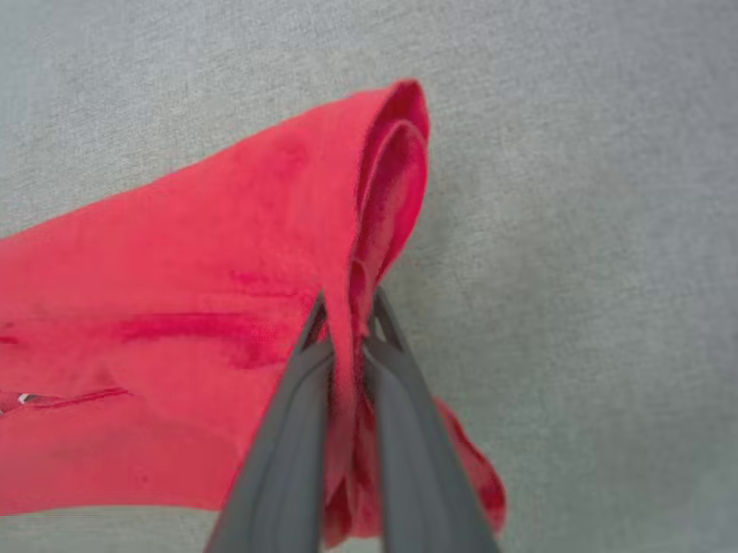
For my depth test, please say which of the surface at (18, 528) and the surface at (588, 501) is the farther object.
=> The surface at (18, 528).
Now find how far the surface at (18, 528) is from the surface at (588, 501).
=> 28.1 centimetres.
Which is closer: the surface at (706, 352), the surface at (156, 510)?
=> The surface at (706, 352).
